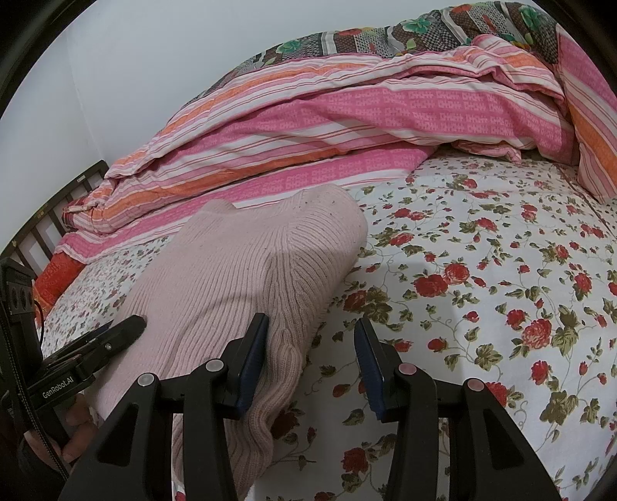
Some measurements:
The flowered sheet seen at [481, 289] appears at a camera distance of 12.6 centimetres.
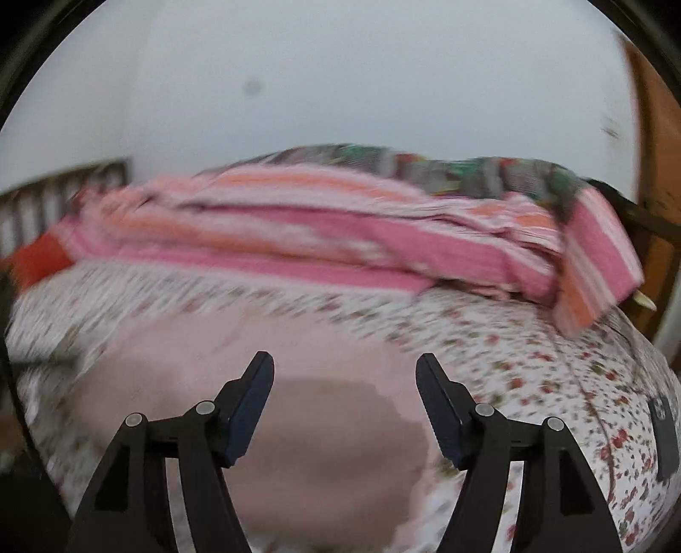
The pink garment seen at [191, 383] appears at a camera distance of 23.2 centimetres.
